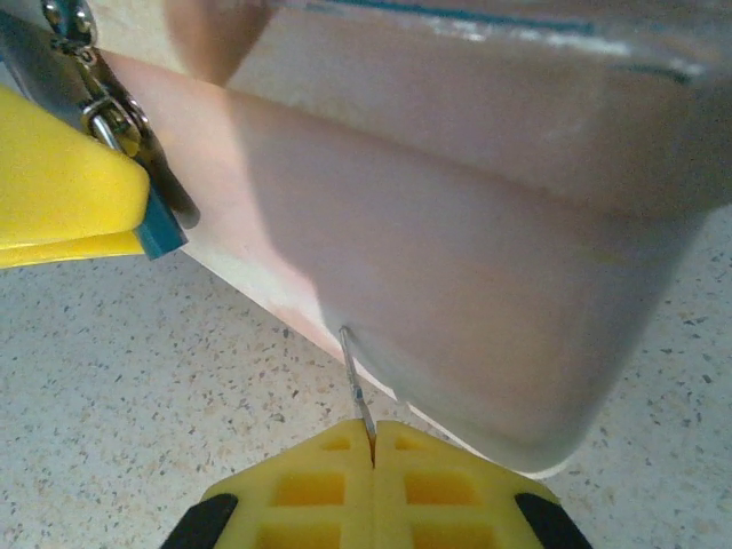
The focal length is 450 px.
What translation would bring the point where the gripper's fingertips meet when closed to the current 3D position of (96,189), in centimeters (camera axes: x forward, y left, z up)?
(0.6, 6.2, 5.5)

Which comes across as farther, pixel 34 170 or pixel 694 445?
pixel 694 445

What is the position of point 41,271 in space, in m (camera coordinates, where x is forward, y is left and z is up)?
(0.292, 0.215, 0.005)

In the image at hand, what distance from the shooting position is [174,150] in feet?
0.340

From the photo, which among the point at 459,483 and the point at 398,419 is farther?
the point at 398,419

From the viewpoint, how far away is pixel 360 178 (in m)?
0.067

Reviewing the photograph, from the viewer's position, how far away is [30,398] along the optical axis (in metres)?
0.244

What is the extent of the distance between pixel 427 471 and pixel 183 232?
3.46 inches

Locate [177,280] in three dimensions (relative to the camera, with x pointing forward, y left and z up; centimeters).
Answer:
(24.7, 10.5, -0.1)

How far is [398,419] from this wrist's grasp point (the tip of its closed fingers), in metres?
0.084

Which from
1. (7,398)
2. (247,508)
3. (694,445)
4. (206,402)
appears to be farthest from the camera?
(7,398)

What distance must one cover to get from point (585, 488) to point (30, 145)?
0.177 metres

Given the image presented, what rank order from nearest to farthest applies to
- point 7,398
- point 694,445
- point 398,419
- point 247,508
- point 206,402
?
point 247,508
point 694,445
point 398,419
point 206,402
point 7,398

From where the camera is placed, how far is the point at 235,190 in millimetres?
96

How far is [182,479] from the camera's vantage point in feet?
0.631

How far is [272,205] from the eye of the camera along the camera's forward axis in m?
0.088

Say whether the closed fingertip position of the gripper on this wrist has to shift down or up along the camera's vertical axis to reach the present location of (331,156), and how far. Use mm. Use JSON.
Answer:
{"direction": "up", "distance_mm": 53}

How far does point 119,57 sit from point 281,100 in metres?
0.055

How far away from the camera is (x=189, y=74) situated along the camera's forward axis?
78 millimetres

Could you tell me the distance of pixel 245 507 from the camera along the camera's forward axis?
0.202ft

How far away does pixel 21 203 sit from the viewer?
0.089 metres

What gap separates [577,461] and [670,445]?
2.9 centimetres

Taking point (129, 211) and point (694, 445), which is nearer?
point (129, 211)

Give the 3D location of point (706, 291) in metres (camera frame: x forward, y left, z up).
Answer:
(0.158, -0.121, -0.004)

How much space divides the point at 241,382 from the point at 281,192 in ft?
0.471

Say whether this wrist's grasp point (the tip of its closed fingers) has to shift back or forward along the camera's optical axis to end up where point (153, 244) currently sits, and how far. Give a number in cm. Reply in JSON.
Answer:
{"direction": "forward", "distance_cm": 2.1}
